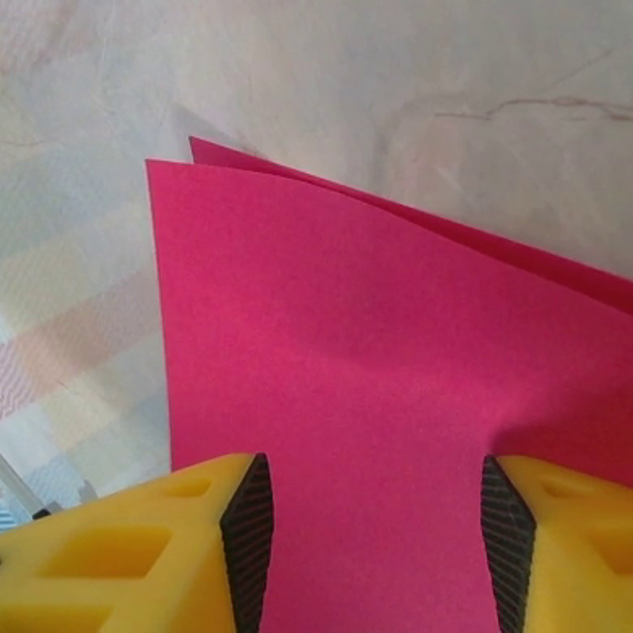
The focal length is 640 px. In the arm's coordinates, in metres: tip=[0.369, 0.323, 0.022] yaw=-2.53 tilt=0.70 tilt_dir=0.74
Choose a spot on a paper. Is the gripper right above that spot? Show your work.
Paper: at (364, 340)
Going straight down, the gripper lands at: (417, 447)
Offset right in the picture ~ -0.010 m
Offset up in the picture ~ 0.015 m
Picture right, in the arm's axes = (cos(yaw), sin(yaw)) = (cos(-2.53), sin(-2.53)) = (-0.819, -0.574)
Picture up, in the arm's axes = (-sin(yaw), cos(yaw)) = (0.574, -0.819)
Move = offset right * picture right + offset up * picture up = -0.010 * (-0.819, -0.574) + 0.015 * (0.574, -0.819) = (0.017, -0.007) m
New position = tip + move = (0.369, 0.323) + (0.017, -0.007) = (0.386, 0.316) m
Length of the move = sqrt(0.017**2 + (-0.007)**2) = 0.018 m
Lined up (within 0.02 m)? 0.018 < 0.02, so yes
